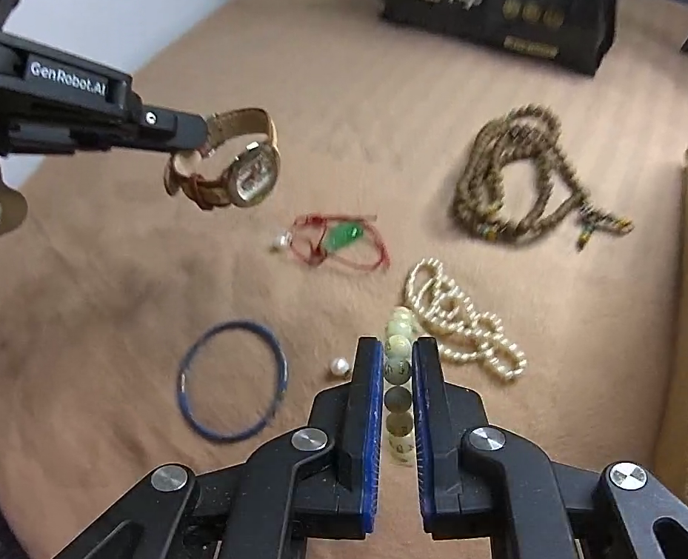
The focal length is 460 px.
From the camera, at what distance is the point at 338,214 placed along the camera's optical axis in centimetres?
28.3

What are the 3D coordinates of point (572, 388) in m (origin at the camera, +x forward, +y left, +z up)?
(0.193, -0.107, -0.054)

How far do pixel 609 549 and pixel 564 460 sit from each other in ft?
0.462

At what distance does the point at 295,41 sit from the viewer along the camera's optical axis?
16.25 inches

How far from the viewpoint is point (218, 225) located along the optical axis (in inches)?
11.98

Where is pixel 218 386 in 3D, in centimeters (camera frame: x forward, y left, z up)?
(24.4, 7.1, -6.0)

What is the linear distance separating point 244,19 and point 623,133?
43.6 centimetres

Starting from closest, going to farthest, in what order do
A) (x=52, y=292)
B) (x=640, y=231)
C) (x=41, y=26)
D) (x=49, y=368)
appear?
(x=640, y=231), (x=49, y=368), (x=52, y=292), (x=41, y=26)

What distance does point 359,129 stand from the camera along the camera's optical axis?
32.1 centimetres

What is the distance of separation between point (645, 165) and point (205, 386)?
1.004 feet

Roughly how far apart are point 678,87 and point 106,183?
0.504 m

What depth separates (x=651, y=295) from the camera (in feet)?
0.663

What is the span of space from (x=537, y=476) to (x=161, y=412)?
22.9cm

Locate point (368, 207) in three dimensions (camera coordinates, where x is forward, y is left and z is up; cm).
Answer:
(28.1, -1.5, 4.5)

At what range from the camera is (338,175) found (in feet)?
0.989

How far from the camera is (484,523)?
68mm

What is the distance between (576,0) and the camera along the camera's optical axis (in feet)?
0.845

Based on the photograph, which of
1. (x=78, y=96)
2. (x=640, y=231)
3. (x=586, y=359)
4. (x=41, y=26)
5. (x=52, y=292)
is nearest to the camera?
(x=78, y=96)

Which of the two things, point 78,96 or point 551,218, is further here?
point 551,218

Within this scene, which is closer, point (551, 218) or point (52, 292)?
point (551, 218)

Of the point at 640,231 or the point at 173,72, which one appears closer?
the point at 640,231

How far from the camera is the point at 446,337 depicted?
8.83 inches

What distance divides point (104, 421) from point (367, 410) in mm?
231
